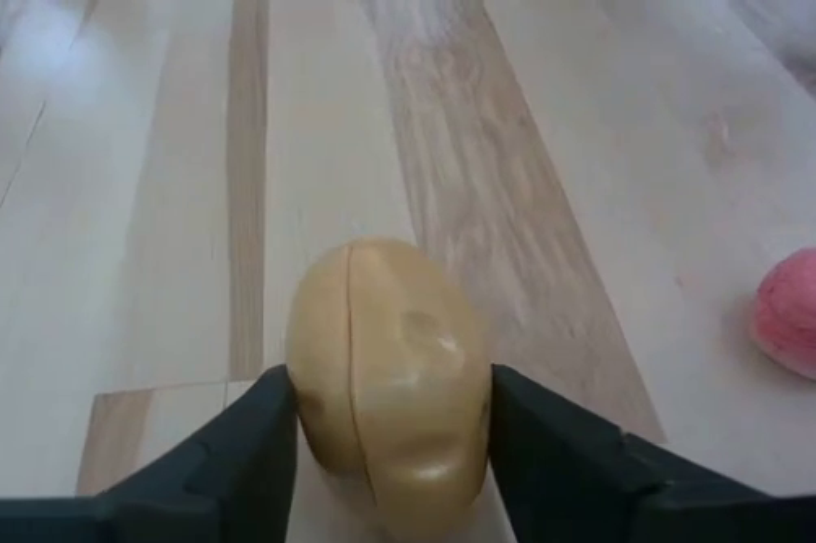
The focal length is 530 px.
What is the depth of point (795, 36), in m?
0.186
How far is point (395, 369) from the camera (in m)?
0.086
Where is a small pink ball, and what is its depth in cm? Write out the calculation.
Pixel: (805, 303)
Opposite edges: (804, 249), (804, 374)
Size in the image = 374 - 249 = 125 px
True size ≈ 2.8 cm
Depth = focal length × true size / size in the image = 530 × 2.8 / 125 = 11.9 cm
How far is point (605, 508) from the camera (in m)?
0.064
